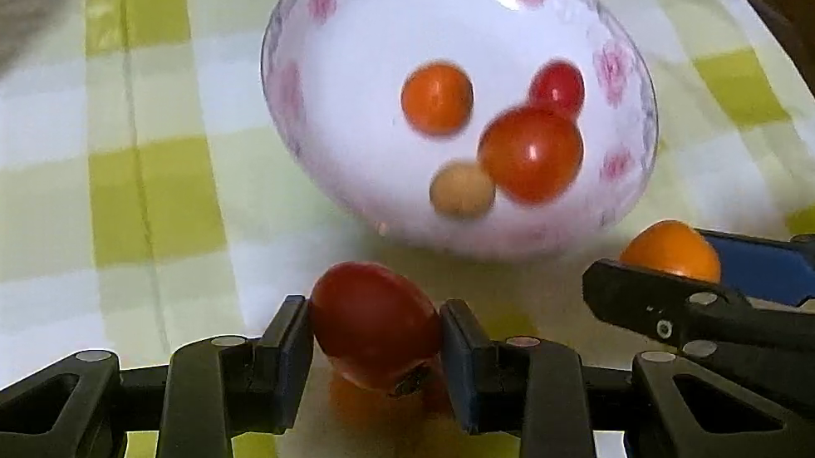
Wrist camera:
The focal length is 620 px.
Could you tell me the width of the small brown round fruit at (462,192)?
A: 0.5 inches
B: 1.0 inches
C: 0.3 inches
=> B
Could you tell me the width of the red tomato at (374,323)?
A: 0.6 inches
B: 1.0 inches
=> B
Ranking the small brown round fruit at (462,192) and the flowered white plate by distance from the camera, which comes out farther?
A: the flowered white plate
B: the small brown round fruit
=> A
